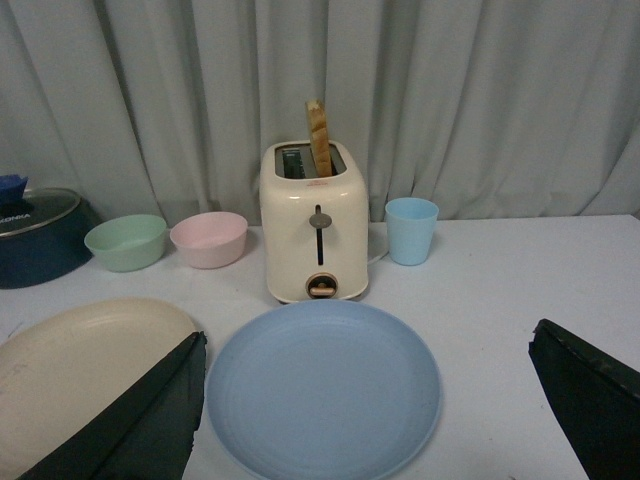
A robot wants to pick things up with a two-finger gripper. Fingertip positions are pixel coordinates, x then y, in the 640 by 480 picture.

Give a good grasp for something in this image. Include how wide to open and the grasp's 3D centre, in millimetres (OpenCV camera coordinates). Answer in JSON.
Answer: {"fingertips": [[379, 231], [440, 237]], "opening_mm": 87, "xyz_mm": [129, -15, 578]}

